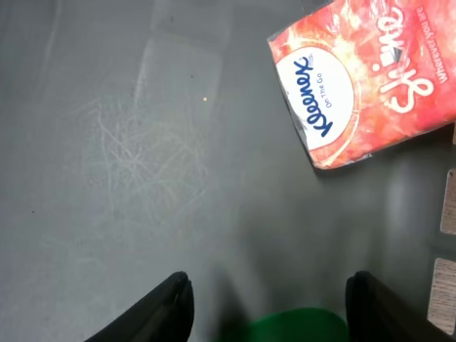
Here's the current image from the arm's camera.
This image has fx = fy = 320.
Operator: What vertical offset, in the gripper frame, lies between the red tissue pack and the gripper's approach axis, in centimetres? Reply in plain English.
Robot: In gripper coordinates, the vertical delta from the gripper's pointing axis to the red tissue pack is 5.6 cm up.
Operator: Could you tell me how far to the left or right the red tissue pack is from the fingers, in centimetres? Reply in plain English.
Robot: The off-center distance of the red tissue pack from the gripper centerline is 4.5 cm to the right.
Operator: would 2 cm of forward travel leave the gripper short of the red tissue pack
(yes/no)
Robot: yes
